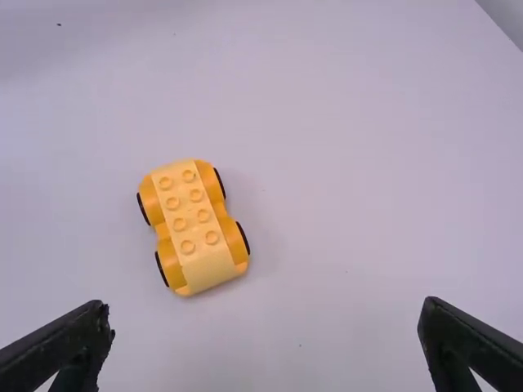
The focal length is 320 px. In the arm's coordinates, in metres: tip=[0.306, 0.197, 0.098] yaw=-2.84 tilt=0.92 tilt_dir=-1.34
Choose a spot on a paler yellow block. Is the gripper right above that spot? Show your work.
Paler yellow block: pixel (202, 251)
Spot straight below the gripper: (248, 341)
Offset right in the image ~ -0.030 m
Offset up in the image ~ 0.050 m
Image right, in the arm's axes = (cos(yaw), sin(yaw)) = (cos(-2.84), sin(-2.84)) = (-0.955, -0.297)
Image up, in the arm's axes = (-sin(yaw), cos(yaw)) = (0.297, -0.955)
Move = offset right * image right + offset up * image up = -0.030 * (-0.955, -0.297) + 0.050 * (0.297, -0.955) = (0.043, -0.039) m
Goal = tip + move = (0.306, 0.197) + (0.043, -0.039) = (0.349, 0.158) m
Distance to move = sqrt(0.043**2 + (-0.039)**2) = 0.058 m
Lined up (within 0.02 m)? 0.058 >= 0.02, so no
